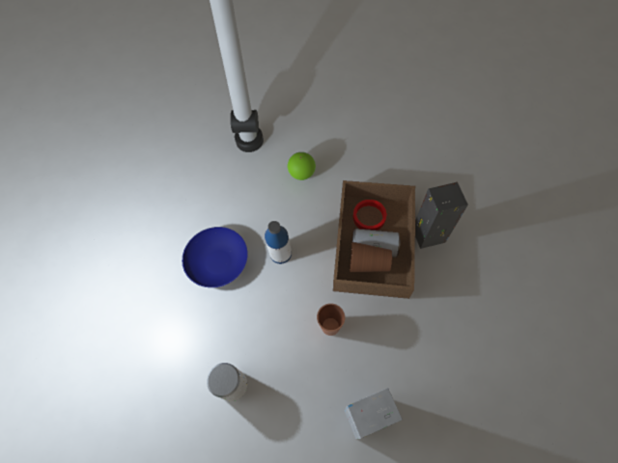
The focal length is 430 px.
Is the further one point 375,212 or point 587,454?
point 375,212

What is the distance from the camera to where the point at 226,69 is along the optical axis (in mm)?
1126

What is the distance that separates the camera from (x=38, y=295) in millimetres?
1177

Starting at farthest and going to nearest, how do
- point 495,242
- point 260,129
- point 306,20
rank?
point 306,20, point 260,129, point 495,242

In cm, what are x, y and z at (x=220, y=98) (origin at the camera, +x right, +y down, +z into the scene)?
(-29.6, -44.5, 145.6)

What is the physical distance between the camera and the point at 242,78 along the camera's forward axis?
1.151 m

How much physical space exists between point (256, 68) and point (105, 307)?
0.921 m

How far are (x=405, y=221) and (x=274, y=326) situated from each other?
1.527 ft

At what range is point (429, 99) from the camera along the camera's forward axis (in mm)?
1421

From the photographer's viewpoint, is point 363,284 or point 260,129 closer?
point 363,284

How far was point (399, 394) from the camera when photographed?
103.4cm

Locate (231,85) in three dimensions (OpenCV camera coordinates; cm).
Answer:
(-20.8, -39.1, 116.0)

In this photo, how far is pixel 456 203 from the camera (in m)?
1.007

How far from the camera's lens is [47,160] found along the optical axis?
1372mm

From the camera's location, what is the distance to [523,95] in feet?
4.636

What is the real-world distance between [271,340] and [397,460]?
0.397m

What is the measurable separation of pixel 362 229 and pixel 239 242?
34.1 centimetres

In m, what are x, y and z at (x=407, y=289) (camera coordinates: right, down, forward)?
(0.244, 0.144, 1.072)

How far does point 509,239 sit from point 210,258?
82.6 cm

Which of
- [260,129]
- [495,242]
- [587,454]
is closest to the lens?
[587,454]

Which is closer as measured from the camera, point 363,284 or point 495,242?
point 363,284

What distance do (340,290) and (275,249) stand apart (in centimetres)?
20.4

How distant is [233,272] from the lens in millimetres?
1175
